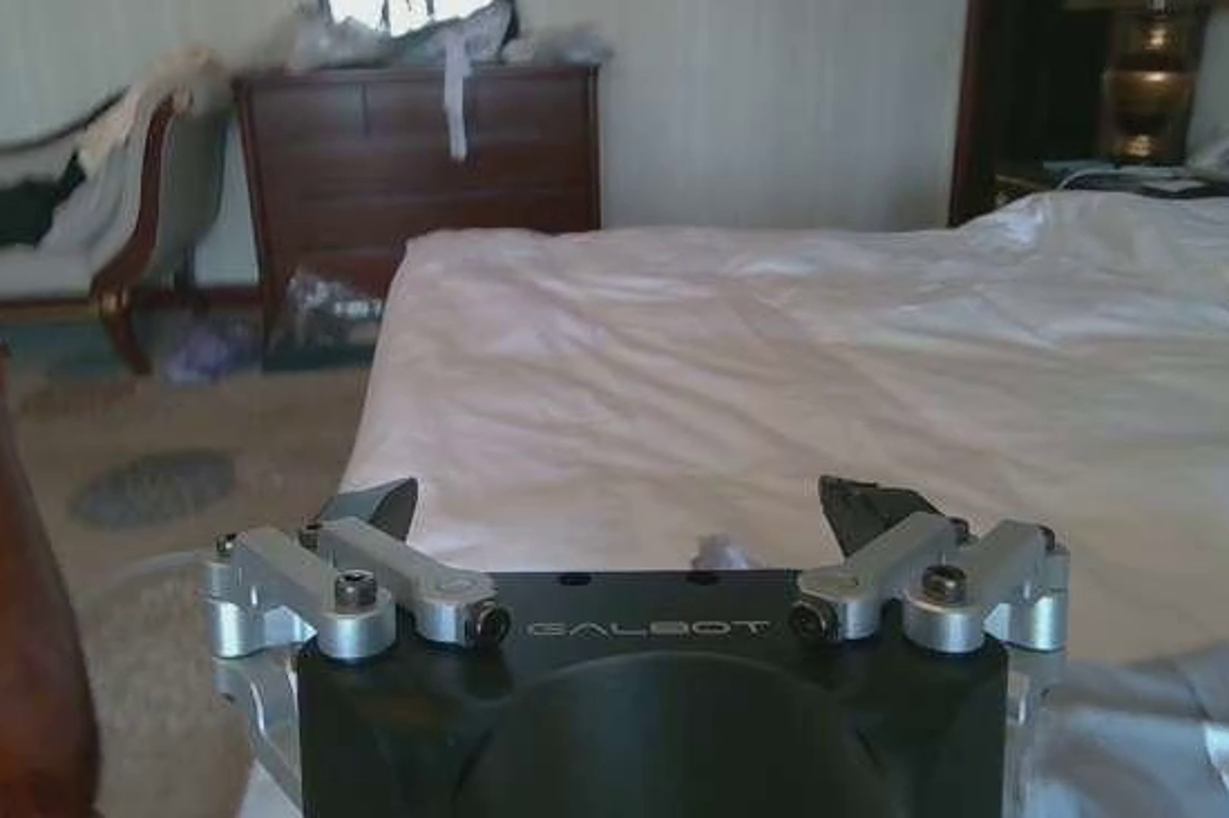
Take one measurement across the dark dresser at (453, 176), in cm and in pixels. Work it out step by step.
Actual size ≈ 115.0 cm
Edges: (254, 201), (598, 158)
Size in the image = sqrt((598 - 254)^2 + (201 - 158)^2) = 347 px
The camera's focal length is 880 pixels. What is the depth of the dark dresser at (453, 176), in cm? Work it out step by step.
Depth = focal length * actual size / size in the image = 880 * 115.0 / 347 = 291.6 cm
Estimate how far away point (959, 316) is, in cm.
110.2
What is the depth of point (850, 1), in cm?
347.1
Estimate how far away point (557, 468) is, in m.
0.710
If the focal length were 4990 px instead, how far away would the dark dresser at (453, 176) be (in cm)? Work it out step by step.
Depth = focal length * actual size / size in the image = 4990 * 115.0 / 347 = 1653.7 cm
